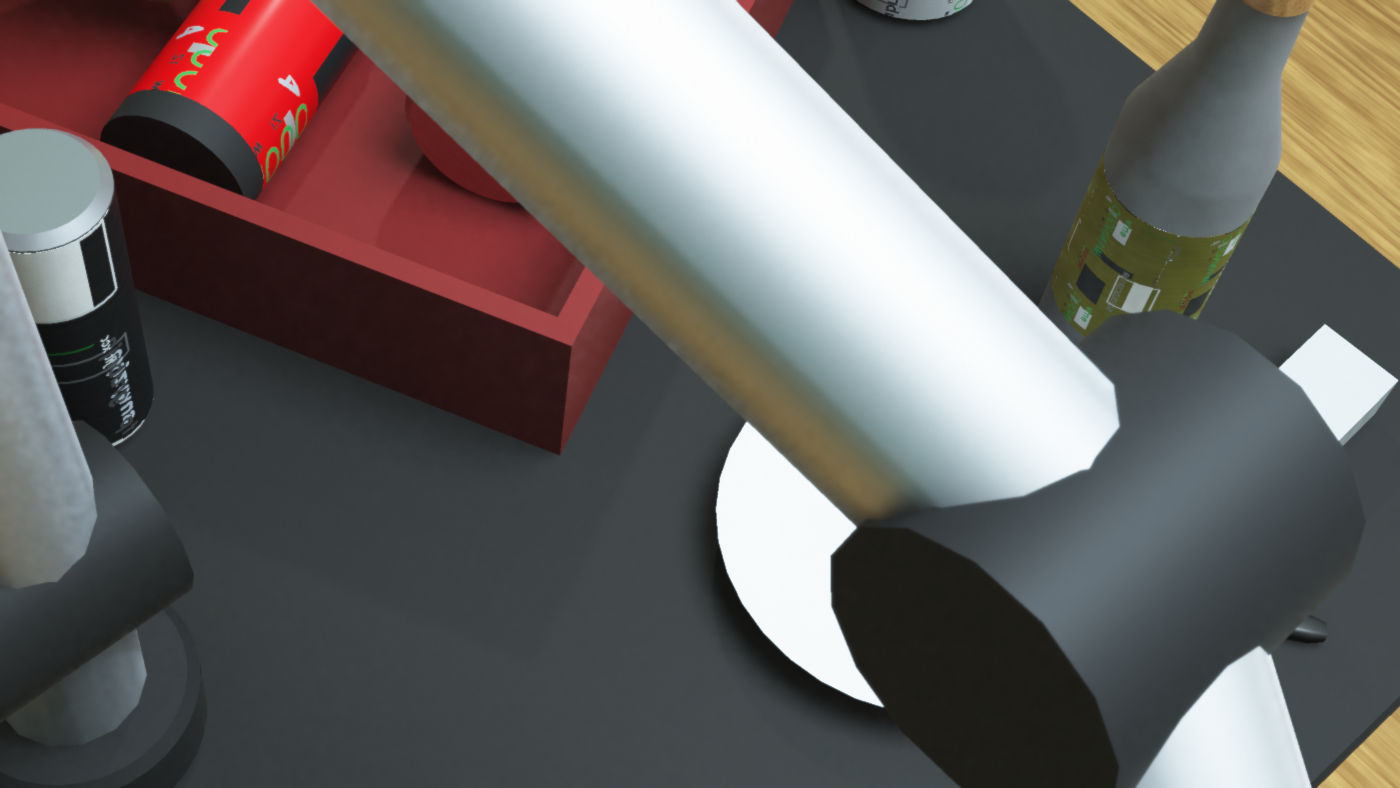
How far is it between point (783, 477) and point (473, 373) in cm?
12.7

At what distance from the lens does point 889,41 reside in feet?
3.101

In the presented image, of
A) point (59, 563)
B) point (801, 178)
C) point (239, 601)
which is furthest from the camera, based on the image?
point (239, 601)

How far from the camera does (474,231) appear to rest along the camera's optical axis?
33.54 inches

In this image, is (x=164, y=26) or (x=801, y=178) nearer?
(x=801, y=178)

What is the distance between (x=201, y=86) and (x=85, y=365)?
0.133 m

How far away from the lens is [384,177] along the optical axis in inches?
33.96

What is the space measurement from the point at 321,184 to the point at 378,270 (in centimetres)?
12.5

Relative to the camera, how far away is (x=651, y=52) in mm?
318

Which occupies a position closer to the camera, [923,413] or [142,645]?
[923,413]

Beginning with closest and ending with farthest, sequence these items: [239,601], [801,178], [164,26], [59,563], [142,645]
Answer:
[801,178], [59,563], [142,645], [239,601], [164,26]

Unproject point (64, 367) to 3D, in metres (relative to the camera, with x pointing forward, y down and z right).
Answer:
(0.722, -0.009, -0.225)

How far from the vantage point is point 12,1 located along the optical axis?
0.893 meters

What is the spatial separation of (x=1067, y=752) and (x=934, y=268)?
8.3 centimetres

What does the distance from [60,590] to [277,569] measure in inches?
6.45

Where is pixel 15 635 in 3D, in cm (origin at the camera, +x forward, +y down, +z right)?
(59.0, 7.0, -19.8)

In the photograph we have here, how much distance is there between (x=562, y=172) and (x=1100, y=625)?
112 mm

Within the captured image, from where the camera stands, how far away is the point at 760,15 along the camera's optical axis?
2.865ft

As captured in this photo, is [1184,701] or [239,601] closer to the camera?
[1184,701]

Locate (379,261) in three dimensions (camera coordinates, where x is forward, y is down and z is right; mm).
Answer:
(748, -49, -118)

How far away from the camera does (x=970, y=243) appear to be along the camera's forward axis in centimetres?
34.4

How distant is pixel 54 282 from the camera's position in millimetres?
682

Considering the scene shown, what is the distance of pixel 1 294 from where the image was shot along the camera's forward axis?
52.6 centimetres
